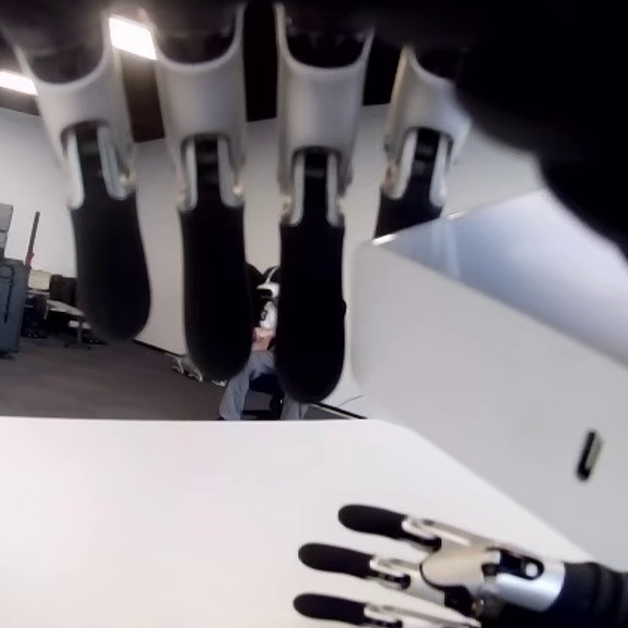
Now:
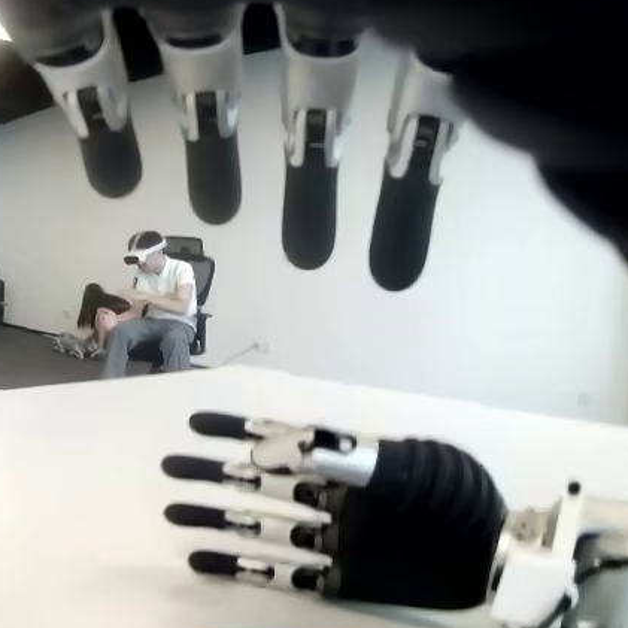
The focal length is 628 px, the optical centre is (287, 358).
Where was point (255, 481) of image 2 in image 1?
[404, 579]
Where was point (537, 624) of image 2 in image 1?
out of view
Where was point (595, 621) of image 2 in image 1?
out of view
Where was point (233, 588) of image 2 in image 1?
out of view
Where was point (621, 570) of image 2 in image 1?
out of view
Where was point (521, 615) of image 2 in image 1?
out of view
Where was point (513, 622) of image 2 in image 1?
out of view
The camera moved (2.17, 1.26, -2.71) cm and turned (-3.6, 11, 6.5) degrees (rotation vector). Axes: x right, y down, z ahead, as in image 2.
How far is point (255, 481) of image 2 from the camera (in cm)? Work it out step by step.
Match in image 1: (404, 579)
Lens distortion: too large to triangulate
Depth ≈ 24.8 cm
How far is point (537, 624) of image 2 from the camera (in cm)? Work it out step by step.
Match in image 1: out of view, so can't triangulate
Depth ≈ 17.2 cm
